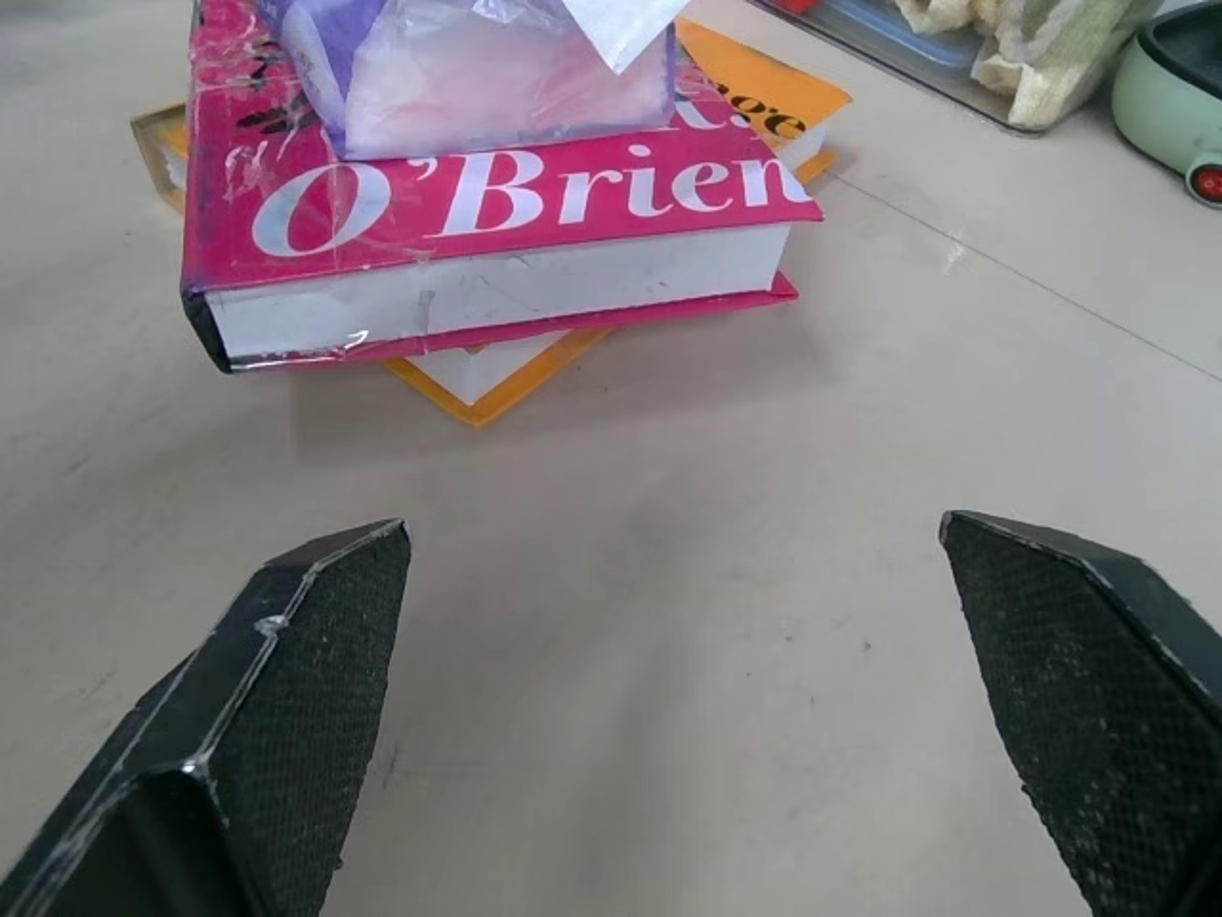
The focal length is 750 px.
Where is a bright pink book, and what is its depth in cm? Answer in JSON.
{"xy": [319, 258], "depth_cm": 17.5}
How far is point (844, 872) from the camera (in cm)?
15.0
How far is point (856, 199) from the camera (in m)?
0.33
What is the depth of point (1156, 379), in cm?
27.7
